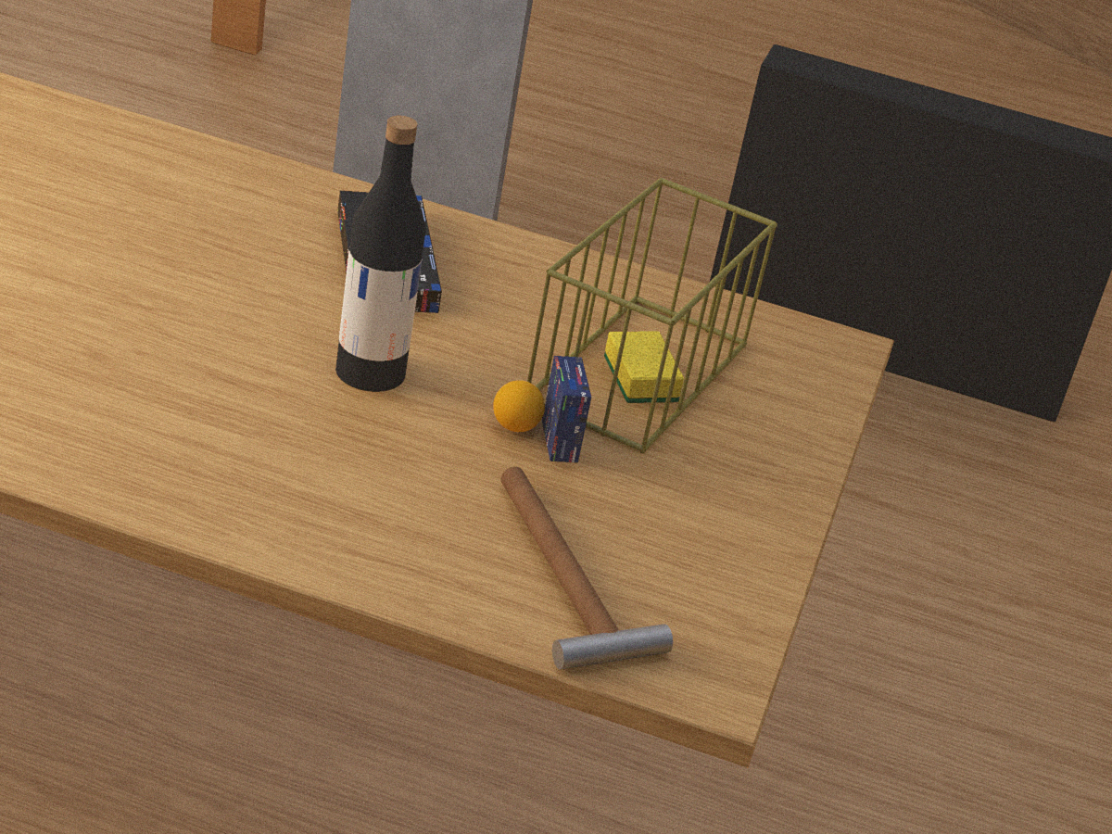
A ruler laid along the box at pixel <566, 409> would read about 11 cm.
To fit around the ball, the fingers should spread 5 cm.
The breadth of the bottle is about 7 cm.
